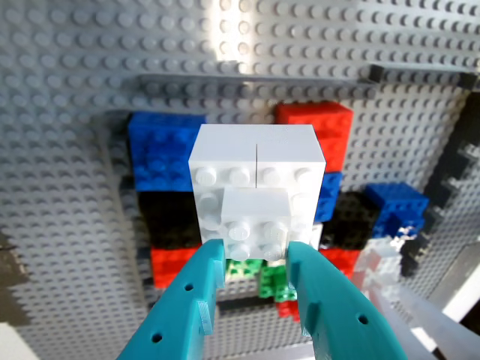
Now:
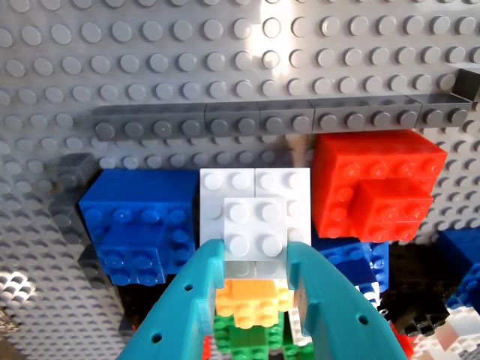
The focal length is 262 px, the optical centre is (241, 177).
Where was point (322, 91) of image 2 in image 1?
[276, 72]
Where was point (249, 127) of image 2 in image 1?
[230, 93]
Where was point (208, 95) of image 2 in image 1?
[203, 71]
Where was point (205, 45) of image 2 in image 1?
[203, 38]
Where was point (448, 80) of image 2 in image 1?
[353, 68]
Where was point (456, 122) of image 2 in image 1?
[357, 93]
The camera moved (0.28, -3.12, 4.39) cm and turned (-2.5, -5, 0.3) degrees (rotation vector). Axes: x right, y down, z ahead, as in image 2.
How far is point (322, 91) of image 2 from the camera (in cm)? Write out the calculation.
Same point in image 1: (276, 72)
Lens distortion: small
With the camera's turn undone = (276, 72) rotated by (2.5, 5, -0.3) degrees = (300, 56)
Parallax in y = 56 - 91 = -35 px
Pixels from centre = 56 - 177 = -121 px
Depth = (focal length * move down - pixels from centre * move ahead) / parallax = (262 * (-3.12) - (-121) * 4.39) / (-35) = (-817.44 - (-531.19)) / (-35) = -286.25 / (-35) = 8.2 cm
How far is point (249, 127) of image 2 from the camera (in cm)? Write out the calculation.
Same point in image 1: (230, 93)
Lens distortion: small
With the camera's turn undone = (230, 93) rotated by (2.5, 5, -0.3) degrees = (252, 80)
Parallax in y = 80 - 127 = -47 px
Pixels from centre = 80 - 177 = -97 px
Depth = (focal length * move down - pixels from centre * move ahead) / parallax = (262 * (-3.12) - (-97) * 4.39) / (-47) = (-817.44 - (-425.83)) / (-47) = -391.61 / (-47) = 8.3 cm
